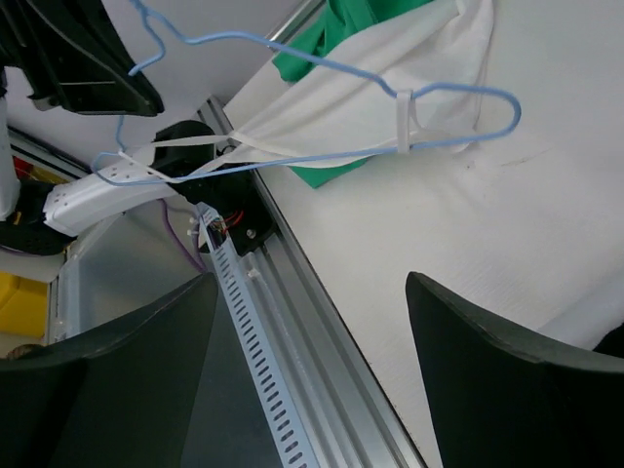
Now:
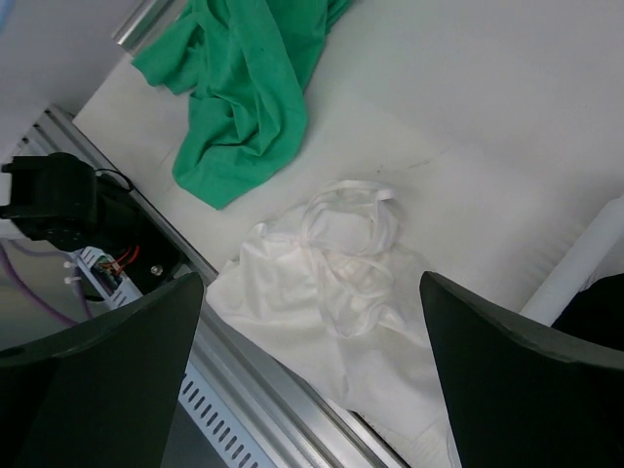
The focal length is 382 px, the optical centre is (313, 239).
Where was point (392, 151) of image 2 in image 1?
[488, 147]
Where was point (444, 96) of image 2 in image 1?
[560, 92]
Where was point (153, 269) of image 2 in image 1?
[248, 232]
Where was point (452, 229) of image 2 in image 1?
[537, 233]
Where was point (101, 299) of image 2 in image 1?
[208, 252]
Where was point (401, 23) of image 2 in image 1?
[528, 17]
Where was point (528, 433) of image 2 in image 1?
on the gripper
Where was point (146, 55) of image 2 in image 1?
[285, 52]
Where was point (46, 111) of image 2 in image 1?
[207, 101]
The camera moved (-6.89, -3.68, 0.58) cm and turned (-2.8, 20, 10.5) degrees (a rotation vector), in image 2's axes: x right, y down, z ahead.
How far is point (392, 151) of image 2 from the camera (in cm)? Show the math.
Match in image 1: (488, 147)
Lens distortion: small
Corrected for the turn = (488, 147) rotated by (2.8, -20, -10.5) degrees = (326, 119)
Disparity in x = 326 - 392 = -66 px
Pixels from centre = 326 - 313 = 13 px
Depth = (focal length × move right - pixels from centre × move ahead) / disparity = (382 × (-6.89) - 13 × 0.58) / (-66) = (-2631.98 - 7.54) / (-66) = -2639.52 / (-66) = 40.0 cm
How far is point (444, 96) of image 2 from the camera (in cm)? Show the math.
Match in image 1: (560, 92)
Lens distortion: small
Corrected for the turn = (560, 92) rotated by (2.8, -20, -10.5) degrees = (377, 64)
Disparity in x = 377 - 444 = -67 px
Pixels from centre = 377 - 313 = 64 px
Depth = (focal length × move right - pixels from centre × move ahead) / disparity = (382 × (-6.89) - 64 × 0.58) / (-67) = (-2631.98 - 37.12) / (-67) = -2669.1 / (-67) = 39.8 cm
